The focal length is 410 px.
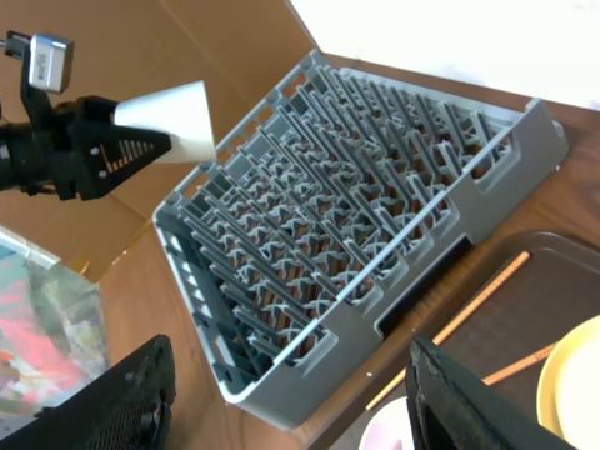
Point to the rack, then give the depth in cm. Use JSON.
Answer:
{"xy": [364, 225], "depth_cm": 57.3}

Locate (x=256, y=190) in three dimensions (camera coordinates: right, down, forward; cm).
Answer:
(-8.3, -6.6, 77.3)

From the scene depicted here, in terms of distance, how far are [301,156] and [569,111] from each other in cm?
38.4

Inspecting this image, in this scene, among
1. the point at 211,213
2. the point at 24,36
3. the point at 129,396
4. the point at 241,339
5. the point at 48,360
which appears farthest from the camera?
the point at 48,360

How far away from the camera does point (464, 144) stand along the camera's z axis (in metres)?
0.554

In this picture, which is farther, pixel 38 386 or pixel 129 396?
pixel 38 386

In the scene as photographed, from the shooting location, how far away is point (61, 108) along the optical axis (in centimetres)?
35.3

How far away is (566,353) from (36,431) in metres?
0.413

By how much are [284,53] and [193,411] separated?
2.551 feet

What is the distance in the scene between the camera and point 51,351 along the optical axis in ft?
3.406

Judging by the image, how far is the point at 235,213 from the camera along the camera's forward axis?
2.545 feet

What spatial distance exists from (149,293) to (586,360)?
0.734 metres

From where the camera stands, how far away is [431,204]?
16.64 inches

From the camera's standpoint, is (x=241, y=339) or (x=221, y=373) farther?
(x=241, y=339)

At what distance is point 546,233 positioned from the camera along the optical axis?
1.435 ft

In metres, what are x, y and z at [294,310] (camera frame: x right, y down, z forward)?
(-0.008, 0.115, 0.545)

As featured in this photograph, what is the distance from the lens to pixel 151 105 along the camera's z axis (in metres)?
0.356

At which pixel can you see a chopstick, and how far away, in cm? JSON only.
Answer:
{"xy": [476, 306], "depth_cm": 43.7}

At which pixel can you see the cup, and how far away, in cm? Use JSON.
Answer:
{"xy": [175, 119], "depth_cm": 35.3}

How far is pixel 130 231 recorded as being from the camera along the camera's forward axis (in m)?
0.983
